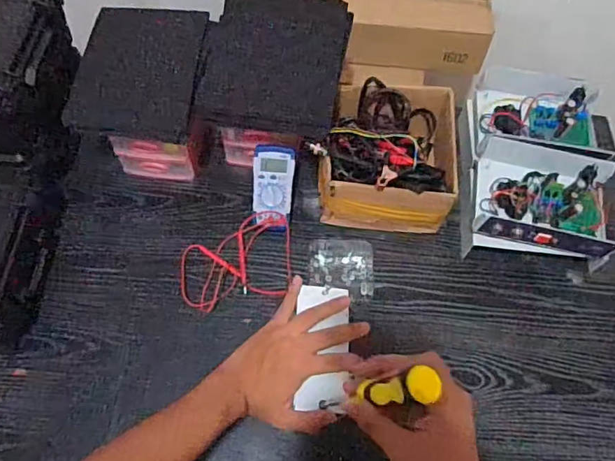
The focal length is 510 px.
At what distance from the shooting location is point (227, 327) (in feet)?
2.58

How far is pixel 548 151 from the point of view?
2.648 ft

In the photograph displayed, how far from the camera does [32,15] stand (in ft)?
2.43

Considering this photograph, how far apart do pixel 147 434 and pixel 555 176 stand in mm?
685

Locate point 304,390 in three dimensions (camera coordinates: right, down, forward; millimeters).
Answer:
(-4, 172, 549)

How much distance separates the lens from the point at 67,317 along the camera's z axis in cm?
77.5

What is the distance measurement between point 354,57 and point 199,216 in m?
0.53

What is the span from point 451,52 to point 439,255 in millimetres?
527

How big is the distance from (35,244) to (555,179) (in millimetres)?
817

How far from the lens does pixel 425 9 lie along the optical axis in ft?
3.64

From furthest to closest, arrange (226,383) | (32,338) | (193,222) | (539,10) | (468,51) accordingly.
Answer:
1. (539,10)
2. (468,51)
3. (193,222)
4. (32,338)
5. (226,383)

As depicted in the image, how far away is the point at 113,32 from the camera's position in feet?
2.65

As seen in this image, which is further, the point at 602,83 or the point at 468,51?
the point at 602,83

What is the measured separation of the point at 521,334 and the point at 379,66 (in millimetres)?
656

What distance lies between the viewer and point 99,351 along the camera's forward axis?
765 mm

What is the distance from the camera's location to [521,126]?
0.85 metres

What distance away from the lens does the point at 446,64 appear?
1132 millimetres

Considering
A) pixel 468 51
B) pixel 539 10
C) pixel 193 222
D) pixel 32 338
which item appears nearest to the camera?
pixel 32 338

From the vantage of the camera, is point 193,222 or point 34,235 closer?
point 34,235

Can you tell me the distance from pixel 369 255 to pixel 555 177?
311 mm

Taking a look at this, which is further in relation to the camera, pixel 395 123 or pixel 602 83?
pixel 602 83

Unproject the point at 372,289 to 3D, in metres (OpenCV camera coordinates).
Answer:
(0.105, 0.095, 0.822)

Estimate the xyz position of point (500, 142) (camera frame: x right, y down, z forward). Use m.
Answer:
(0.303, -0.138, 0.813)
